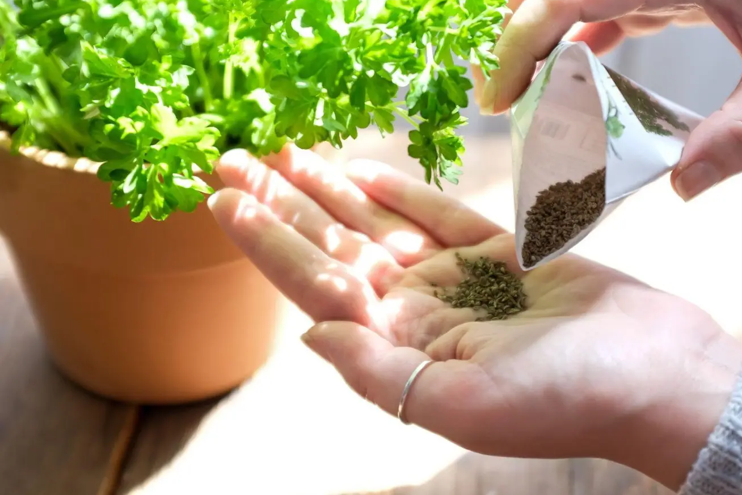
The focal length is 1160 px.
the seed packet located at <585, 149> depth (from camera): 39.2 centimeters
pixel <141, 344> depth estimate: 39.1 centimeters
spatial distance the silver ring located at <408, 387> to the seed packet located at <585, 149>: 10.6 centimeters
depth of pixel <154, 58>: 33.6 centimeters
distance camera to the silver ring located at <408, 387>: 34.3 centimeters
